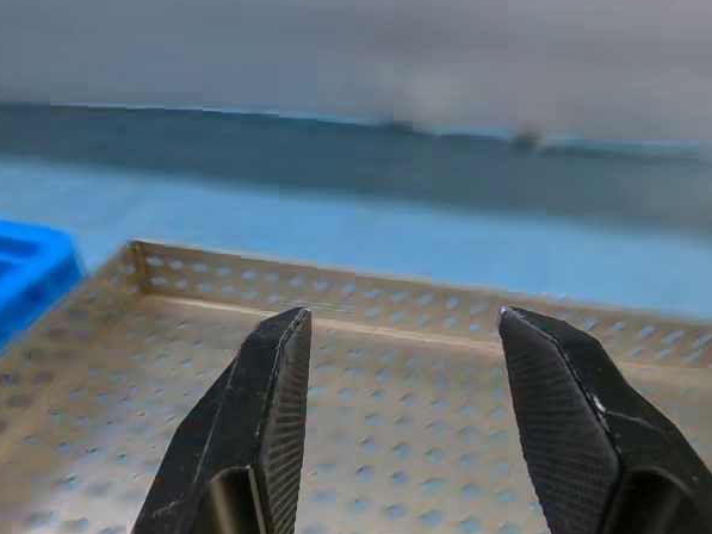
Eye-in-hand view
The distance from the camera to pixel (156, 194) is 0.398 meters.
The distance from the camera to pixel (99, 402) is 0.216 meters.
The distance from the camera to pixel (338, 390) is 0.233 meters.
The distance from the camera to pixel (412, 444) is 0.209 meters.
The distance from the camera to pixel (664, 284) is 0.322 meters.
The distance from the camera to pixel (543, 348) is 0.081 meters.
